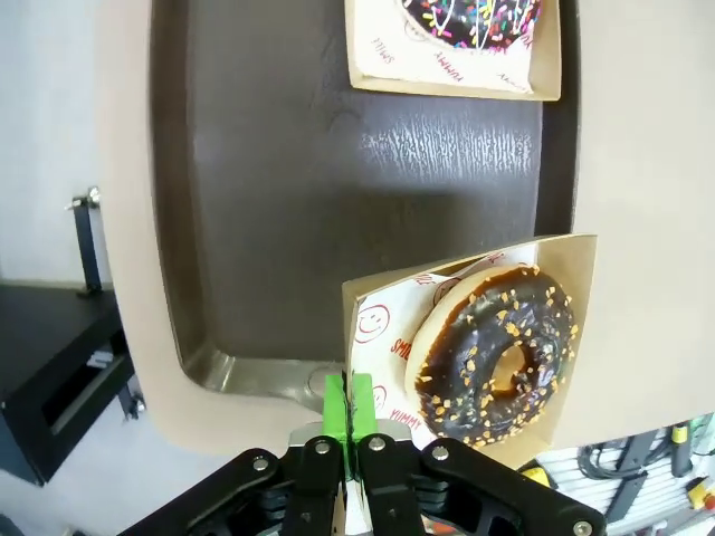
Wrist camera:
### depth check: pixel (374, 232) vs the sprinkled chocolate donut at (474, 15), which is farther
pixel (374, 232)

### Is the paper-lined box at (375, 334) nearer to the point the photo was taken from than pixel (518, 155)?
yes

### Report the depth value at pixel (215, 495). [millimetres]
83mm

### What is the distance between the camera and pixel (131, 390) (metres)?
1.312m

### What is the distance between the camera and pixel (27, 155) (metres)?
1.046m

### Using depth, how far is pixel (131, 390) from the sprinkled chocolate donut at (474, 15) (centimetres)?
156.0cm

